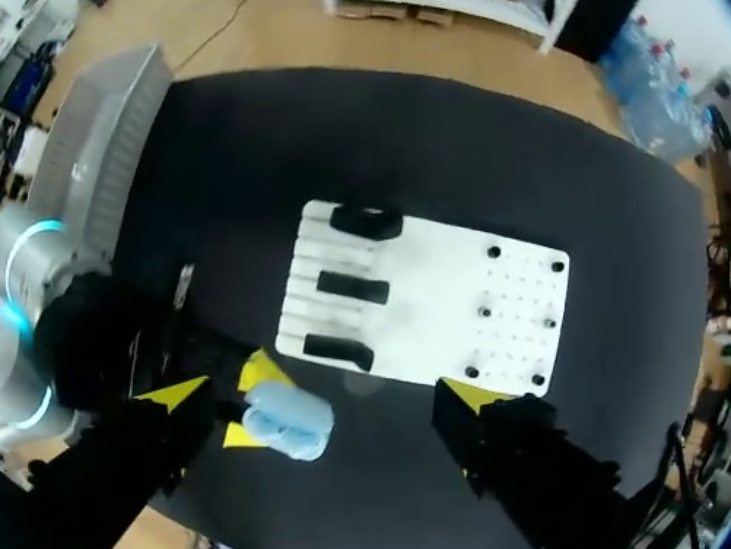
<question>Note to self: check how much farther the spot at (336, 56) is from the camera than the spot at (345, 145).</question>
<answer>83.8 cm</answer>
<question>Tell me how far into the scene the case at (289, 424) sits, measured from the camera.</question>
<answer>14.5 cm</answer>
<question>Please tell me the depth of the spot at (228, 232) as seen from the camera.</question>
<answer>31.9 cm</answer>
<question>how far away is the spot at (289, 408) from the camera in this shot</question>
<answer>14.2 cm</answer>
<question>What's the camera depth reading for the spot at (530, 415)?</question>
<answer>6.7 cm</answer>
